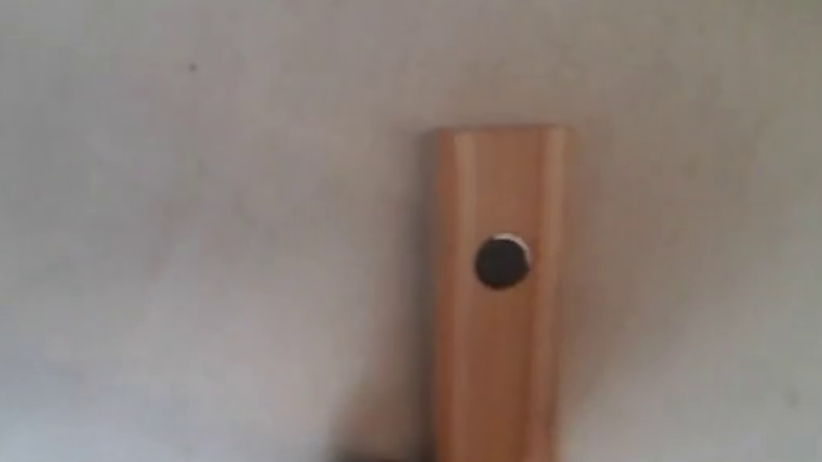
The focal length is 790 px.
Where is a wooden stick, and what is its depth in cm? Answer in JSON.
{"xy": [499, 176], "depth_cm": 9.5}
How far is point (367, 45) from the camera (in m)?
0.09
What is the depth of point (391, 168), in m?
0.10
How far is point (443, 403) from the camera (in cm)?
10.4
